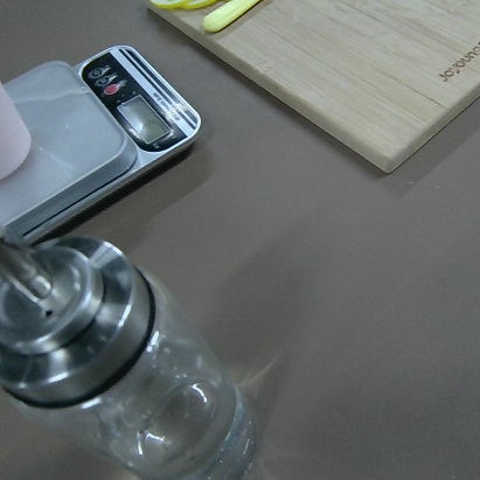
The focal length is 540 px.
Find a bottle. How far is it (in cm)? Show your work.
Pixel: (90, 347)
Edge pixels: (45, 423), (131, 264)
Size in pixels = sqrt((131 - 45)**2 + (423 - 264)**2) = 181 px
True size ~ 5.5 cm
Distance = focal length * true size / size in pixels = 540 * 5.5 / 181 = 16.4 cm
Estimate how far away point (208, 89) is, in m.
0.459
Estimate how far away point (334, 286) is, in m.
0.340
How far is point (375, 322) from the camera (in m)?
0.323
